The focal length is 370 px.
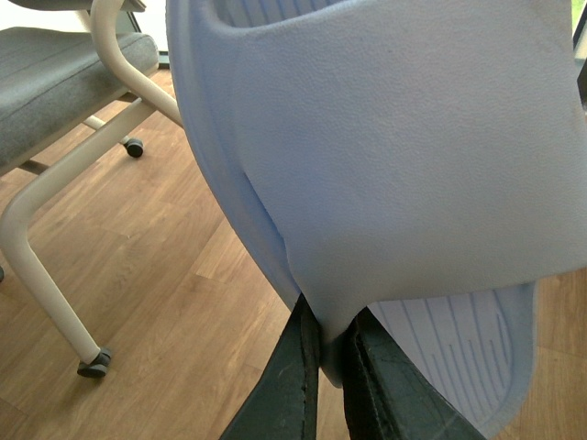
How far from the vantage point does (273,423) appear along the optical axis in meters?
0.057

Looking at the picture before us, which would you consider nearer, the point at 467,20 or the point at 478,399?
the point at 467,20

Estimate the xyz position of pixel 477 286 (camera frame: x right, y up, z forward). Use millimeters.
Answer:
(41, -14, 82)

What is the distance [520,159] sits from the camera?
7.3cm

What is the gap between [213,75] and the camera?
8.2cm

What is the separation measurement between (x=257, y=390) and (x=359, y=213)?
3.8cm

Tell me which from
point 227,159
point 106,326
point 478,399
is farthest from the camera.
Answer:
point 106,326

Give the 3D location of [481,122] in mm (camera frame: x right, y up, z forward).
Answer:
(36, 20, 70)

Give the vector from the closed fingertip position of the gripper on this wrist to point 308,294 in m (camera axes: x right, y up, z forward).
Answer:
(-0.005, 0.005, -0.018)

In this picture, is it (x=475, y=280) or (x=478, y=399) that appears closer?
(x=475, y=280)

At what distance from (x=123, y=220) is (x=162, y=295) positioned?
307 mm

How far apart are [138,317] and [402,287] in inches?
30.03

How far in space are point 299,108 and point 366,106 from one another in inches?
0.51

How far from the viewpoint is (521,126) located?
0.071 m

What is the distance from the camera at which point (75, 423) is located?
611 millimetres

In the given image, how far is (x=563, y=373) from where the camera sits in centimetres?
57.2

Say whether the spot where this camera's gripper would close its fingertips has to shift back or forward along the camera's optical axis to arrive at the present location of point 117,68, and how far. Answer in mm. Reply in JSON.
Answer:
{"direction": "forward", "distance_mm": 411}

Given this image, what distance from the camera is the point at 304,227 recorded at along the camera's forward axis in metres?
0.079

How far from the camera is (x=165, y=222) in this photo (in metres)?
0.935

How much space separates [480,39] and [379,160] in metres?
0.030

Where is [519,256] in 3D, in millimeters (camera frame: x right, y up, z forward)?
(49, -7, 79)

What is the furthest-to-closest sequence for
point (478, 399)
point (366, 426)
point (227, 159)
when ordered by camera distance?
point (478, 399) → point (227, 159) → point (366, 426)

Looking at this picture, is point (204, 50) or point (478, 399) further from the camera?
point (478, 399)

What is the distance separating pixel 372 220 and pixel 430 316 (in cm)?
6.6

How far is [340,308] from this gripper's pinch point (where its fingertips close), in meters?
0.020

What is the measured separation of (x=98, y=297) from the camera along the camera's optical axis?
79.2 centimetres

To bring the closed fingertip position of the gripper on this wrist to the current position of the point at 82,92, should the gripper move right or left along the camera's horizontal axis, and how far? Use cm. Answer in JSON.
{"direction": "left", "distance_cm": 30.7}
